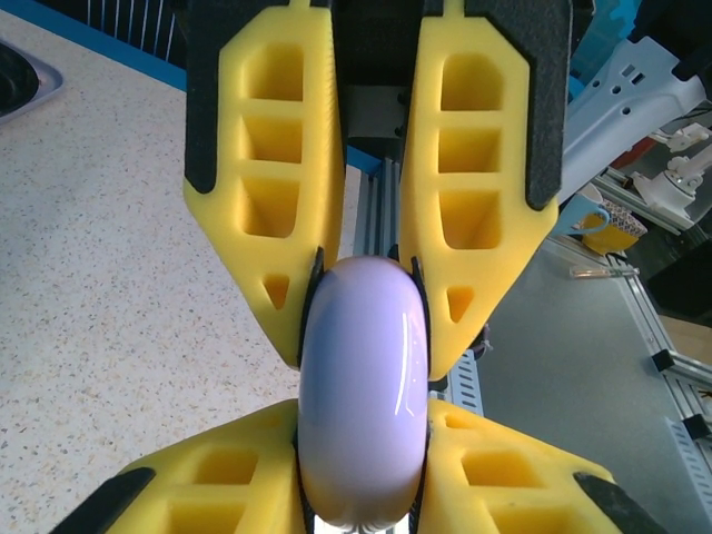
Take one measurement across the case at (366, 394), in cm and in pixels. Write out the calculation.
Physical size ≈ 1.9 cm
Endpoints: (300, 390), (427, 398)
Size in the image = √((427 − 300)² + (398 − 390)²) = 127 px
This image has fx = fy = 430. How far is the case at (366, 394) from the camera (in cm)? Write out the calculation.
Distance = focal length × physical size / size in the image = 430 × 1.9 / 127 = 6.4 cm
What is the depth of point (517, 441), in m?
0.070
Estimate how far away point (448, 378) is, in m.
0.481
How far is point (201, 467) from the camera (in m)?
0.065
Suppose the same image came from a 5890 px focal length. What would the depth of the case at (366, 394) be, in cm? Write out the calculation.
Distance = focal length × physical size / size in the image = 5890 × 1.9 / 127 = 88.1 cm
